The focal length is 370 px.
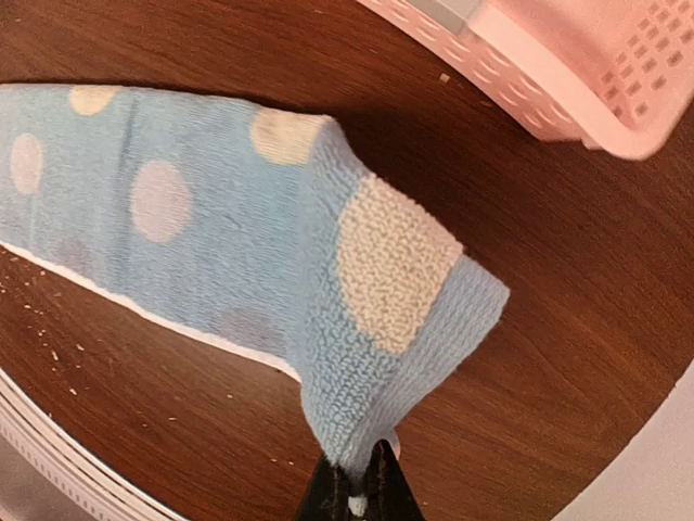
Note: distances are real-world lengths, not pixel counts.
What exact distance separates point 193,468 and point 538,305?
0.860ft

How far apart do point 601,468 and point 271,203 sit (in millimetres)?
290

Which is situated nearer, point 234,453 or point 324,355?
point 324,355

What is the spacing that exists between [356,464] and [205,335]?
14.7cm

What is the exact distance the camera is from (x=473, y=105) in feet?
0.523

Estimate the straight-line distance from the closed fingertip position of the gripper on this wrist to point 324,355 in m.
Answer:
0.032

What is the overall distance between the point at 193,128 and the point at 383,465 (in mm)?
176

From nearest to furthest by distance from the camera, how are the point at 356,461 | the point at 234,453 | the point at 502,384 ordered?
1. the point at 356,461
2. the point at 502,384
3. the point at 234,453

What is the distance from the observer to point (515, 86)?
0.120 metres

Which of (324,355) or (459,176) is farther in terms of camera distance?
(459,176)

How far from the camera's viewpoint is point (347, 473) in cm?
7.5

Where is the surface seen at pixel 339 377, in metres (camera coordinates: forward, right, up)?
(0.084, -0.003, -0.028)

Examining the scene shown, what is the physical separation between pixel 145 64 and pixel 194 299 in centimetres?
13.9

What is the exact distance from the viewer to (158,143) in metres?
0.176

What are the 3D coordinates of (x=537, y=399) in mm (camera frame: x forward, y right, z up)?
(190, 110, -84)

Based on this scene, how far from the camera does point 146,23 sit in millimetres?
163

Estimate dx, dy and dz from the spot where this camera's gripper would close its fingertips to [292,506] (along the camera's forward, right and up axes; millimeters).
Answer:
(136, -46, -129)

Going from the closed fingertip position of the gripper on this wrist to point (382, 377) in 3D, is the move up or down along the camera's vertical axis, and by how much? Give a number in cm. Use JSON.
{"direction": "up", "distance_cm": 2.7}

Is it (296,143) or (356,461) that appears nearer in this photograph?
(356,461)

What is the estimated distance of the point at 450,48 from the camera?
0.439ft

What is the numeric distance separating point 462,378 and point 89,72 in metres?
0.295

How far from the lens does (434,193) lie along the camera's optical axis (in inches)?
6.72

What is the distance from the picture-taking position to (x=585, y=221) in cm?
16.5

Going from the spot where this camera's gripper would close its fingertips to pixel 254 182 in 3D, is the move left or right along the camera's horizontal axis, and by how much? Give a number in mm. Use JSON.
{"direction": "left", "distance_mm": 50}

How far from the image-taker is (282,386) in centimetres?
20.3

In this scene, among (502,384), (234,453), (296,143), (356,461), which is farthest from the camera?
(234,453)

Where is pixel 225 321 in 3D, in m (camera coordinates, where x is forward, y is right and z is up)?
(0.192, -0.070, -0.035)
